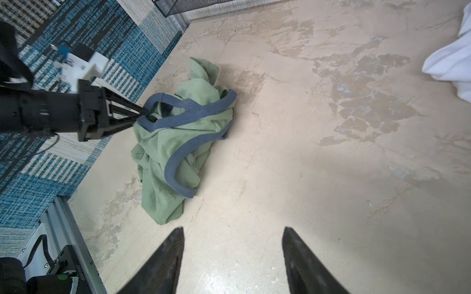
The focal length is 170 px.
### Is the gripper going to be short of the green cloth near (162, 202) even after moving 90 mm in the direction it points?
yes

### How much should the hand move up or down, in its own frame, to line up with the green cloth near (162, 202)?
114 mm down

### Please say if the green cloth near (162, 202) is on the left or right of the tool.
left

